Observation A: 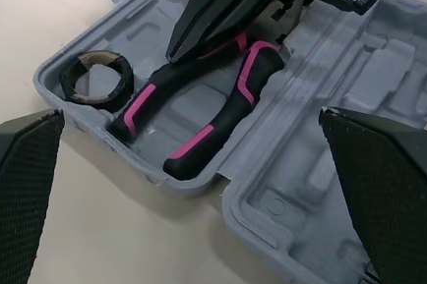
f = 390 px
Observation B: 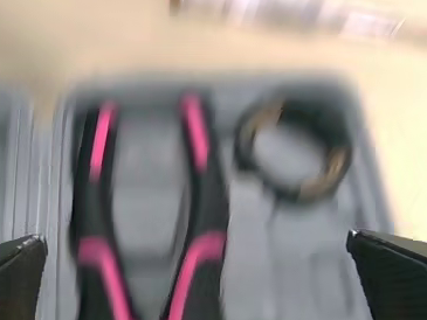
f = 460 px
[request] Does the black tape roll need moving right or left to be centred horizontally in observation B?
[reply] Left
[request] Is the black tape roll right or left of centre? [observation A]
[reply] Left
